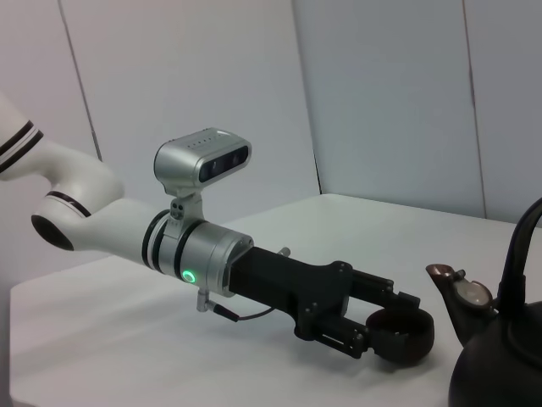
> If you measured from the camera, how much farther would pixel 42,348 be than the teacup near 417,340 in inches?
6.1 inches
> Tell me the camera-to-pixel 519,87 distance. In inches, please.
24.4 inches
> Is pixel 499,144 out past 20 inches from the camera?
Yes
